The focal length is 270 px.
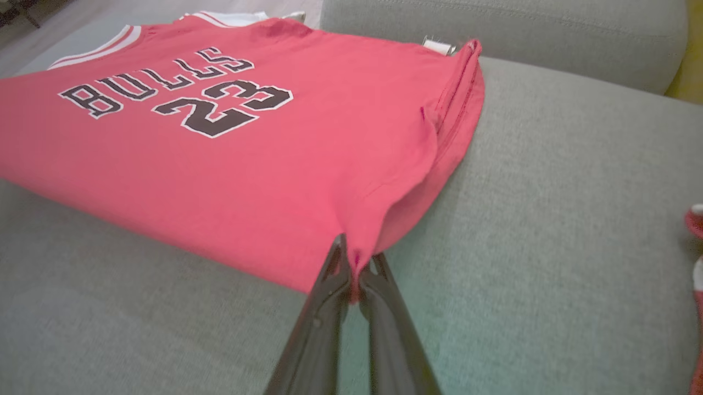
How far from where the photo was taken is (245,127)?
20.2 cm

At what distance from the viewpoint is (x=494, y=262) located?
0.160m

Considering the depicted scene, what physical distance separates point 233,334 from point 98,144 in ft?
0.554

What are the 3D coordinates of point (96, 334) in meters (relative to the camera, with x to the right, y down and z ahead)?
(-0.168, 0.076, 0.171)

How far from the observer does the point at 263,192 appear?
16.6cm

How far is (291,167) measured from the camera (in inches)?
7.04

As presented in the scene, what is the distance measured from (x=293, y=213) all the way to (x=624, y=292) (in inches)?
7.64

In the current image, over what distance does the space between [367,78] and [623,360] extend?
262 mm

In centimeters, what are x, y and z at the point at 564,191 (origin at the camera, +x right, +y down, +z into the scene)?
(14.2, -1.9, 17.8)

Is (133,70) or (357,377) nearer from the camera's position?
(357,377)

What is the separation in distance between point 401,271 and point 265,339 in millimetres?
88

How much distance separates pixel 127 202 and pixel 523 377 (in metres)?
0.243

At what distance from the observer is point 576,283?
0.495ft

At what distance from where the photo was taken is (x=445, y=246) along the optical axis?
16.6cm

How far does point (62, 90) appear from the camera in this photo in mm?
223

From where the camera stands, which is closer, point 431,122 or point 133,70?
point 431,122

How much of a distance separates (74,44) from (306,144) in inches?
18.34

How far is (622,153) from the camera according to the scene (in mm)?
191

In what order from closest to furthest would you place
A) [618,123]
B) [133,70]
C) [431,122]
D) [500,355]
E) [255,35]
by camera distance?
[500,355] → [431,122] → [618,123] → [133,70] → [255,35]

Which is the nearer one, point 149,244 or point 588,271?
point 588,271

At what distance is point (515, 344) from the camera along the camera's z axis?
141 mm

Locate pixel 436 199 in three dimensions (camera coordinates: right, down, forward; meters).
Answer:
(0.057, -0.013, 0.181)

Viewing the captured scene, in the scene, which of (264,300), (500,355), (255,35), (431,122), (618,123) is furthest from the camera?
(255,35)
